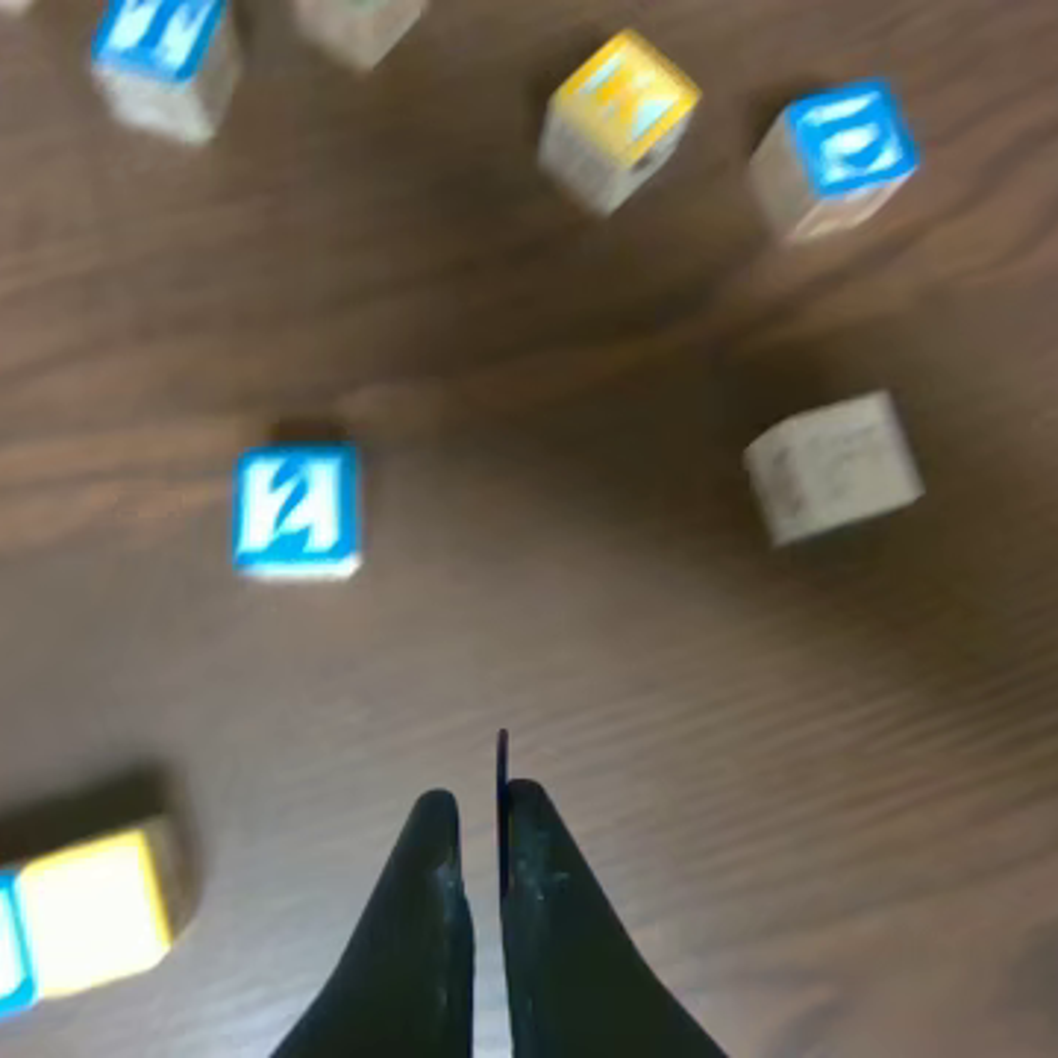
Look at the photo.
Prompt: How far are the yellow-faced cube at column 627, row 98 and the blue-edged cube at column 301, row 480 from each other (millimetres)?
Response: 141 millimetres

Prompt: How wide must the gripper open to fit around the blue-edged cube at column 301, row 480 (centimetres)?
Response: 3.1 centimetres

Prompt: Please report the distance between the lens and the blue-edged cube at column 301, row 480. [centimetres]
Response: 24.5 centimetres

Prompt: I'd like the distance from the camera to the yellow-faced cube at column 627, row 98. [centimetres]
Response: 26.7 centimetres

